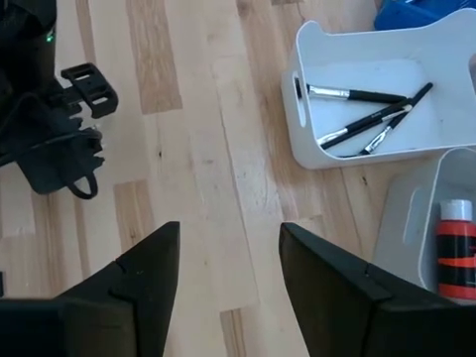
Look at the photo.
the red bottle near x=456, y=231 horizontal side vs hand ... right
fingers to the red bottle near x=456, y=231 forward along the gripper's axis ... 19.3 cm
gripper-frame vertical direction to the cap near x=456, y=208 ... down
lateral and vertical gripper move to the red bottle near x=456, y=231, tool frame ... right 25.2 cm and down 10.9 cm
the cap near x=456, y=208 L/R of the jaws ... right
